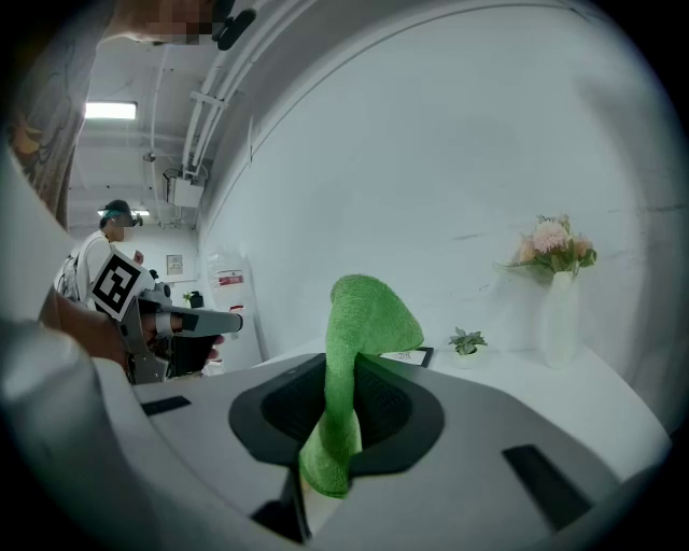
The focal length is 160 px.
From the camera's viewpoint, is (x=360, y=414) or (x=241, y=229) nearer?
(x=360, y=414)

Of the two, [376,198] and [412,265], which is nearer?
[412,265]

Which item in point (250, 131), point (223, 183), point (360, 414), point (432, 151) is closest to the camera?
point (360, 414)

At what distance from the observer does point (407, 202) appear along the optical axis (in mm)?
447

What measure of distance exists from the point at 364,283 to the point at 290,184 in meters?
0.901

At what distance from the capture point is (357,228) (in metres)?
0.561

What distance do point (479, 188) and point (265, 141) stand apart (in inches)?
57.65

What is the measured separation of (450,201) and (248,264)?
1.355 m

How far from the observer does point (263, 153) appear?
1036 millimetres

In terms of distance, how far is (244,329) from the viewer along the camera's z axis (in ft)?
3.466

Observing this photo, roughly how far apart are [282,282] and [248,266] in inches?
21.35

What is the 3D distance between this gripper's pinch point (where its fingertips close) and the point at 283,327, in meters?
0.927

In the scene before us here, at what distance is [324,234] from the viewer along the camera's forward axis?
2.171 ft

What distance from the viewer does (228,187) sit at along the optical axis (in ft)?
5.279

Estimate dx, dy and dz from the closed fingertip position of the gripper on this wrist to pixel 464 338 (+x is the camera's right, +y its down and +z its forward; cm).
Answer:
(29.2, 10.4, 21.0)

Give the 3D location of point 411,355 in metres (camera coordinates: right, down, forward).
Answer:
(0.192, 0.236, 0.409)

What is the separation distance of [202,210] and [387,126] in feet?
14.605

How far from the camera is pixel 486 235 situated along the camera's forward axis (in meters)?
0.326

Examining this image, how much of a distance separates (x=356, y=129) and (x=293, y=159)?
0.425 m

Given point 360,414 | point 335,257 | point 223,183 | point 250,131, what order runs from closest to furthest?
1. point 360,414
2. point 335,257
3. point 250,131
4. point 223,183

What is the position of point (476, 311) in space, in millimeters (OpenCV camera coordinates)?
(349, 105, 352)

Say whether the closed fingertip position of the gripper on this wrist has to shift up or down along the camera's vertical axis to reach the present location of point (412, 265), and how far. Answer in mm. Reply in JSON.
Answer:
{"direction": "up", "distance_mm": 72}

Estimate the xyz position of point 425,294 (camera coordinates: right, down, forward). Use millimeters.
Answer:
(236, 65, 435)

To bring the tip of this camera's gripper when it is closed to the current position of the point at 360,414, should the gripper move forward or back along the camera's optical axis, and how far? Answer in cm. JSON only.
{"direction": "back", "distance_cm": 2.3}

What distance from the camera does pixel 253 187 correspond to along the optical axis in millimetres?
1125

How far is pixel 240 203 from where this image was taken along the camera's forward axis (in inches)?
51.80
